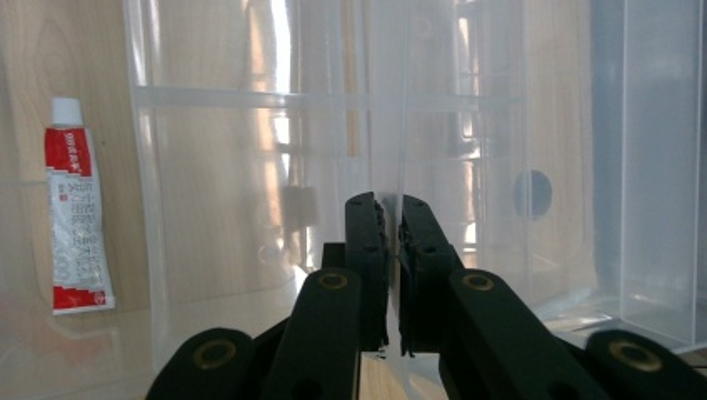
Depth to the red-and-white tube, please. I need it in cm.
22.3cm
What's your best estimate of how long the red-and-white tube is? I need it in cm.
13.6cm
